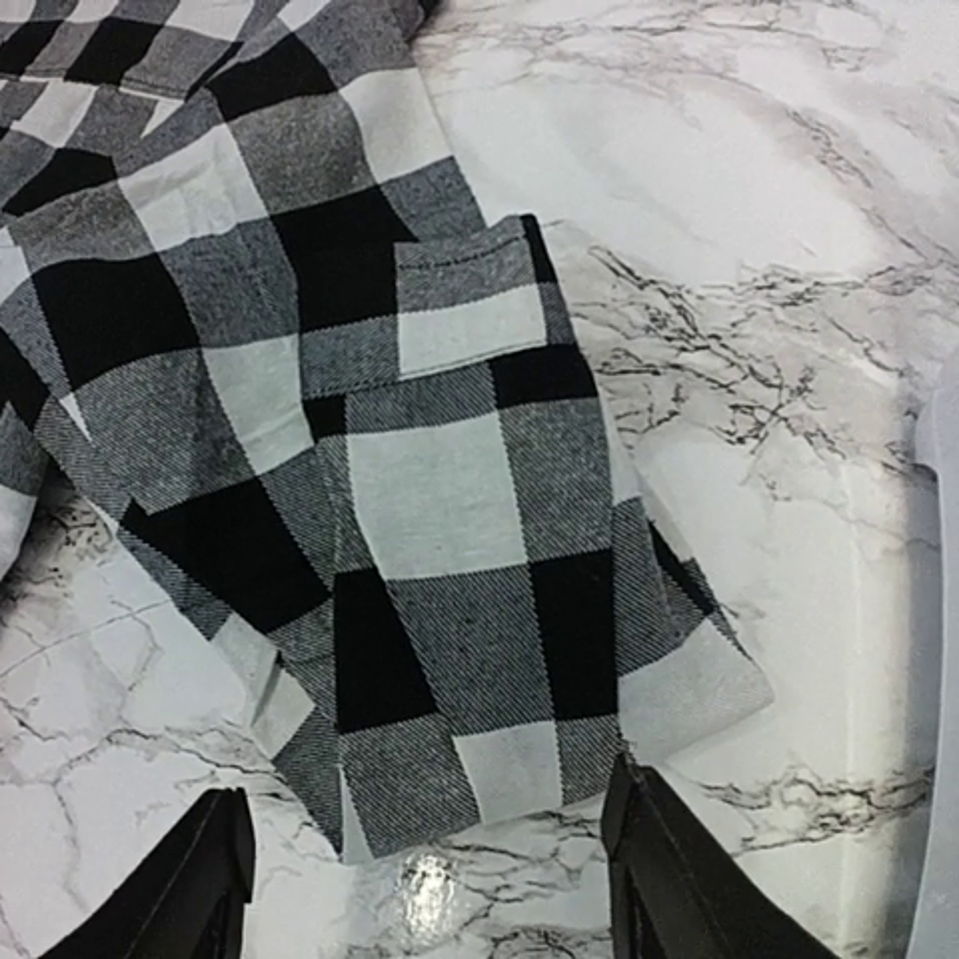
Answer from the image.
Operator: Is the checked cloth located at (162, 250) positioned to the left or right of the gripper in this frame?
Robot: Left
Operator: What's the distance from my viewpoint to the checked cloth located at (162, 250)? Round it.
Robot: Roughly 19 centimeters
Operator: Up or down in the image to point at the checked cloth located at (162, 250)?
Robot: Up
